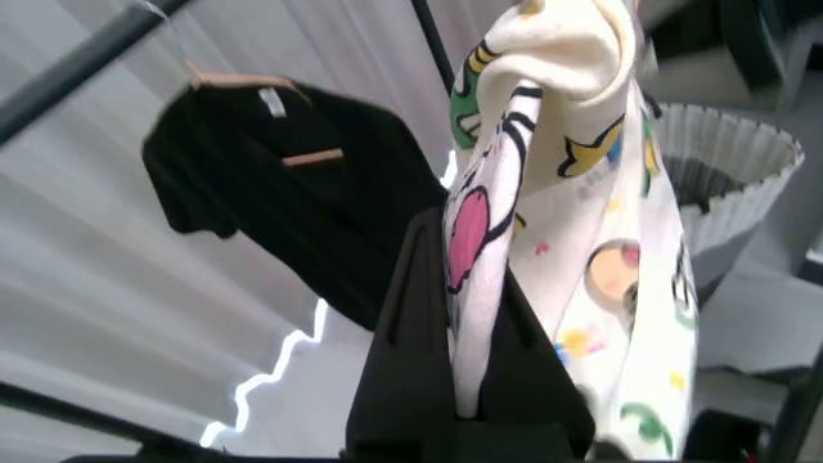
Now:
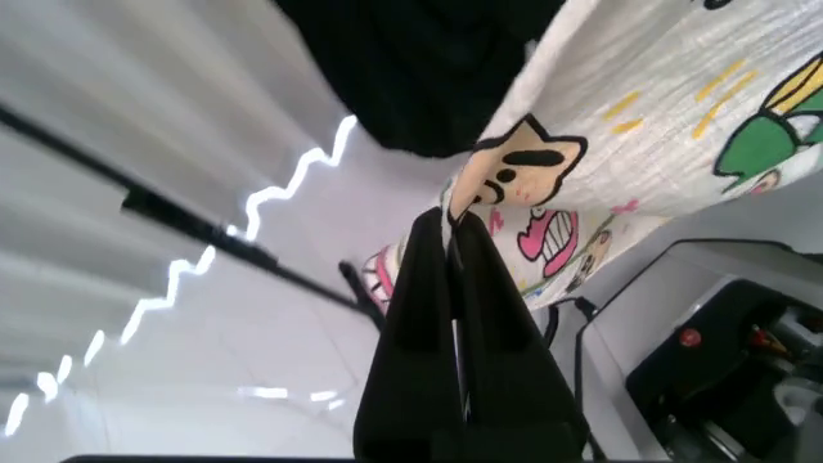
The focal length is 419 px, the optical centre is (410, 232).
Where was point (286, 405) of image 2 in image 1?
out of view
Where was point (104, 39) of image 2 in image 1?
[105, 276]
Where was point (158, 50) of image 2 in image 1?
[151, 275]
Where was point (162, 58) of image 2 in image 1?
[154, 280]
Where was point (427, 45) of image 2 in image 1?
[377, 263]
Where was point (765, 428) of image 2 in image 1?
out of view
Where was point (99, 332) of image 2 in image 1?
out of view
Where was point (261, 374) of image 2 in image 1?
out of view
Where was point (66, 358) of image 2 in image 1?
out of view
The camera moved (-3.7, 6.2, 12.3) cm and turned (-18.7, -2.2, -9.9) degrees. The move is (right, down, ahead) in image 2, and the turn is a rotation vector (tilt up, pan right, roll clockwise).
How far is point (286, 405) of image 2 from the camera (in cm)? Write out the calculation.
In image 1: out of view, so can't triangulate
Estimated depth ≈ 109.1 cm
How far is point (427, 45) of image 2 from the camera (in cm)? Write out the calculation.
In image 1: (377, 263)
Lens distortion: small
Corrected for the turn = (377, 263) rotated by (18.7, 2.2, 9.9) degrees = (400, 120)
Disparity in y = 120 − 45 = 75 px
Pixels from centre = 120 − 232 = -112 px
Depth = (focal length × move down − pixels from centre × move ahead) ÷ disparity = (419 × 6.2 − (-112) × 12.3) ÷ 75 = (2597.8 − (-1377.6)) ÷ 75 = 3975.4 ÷ 75 = 53.0 cm
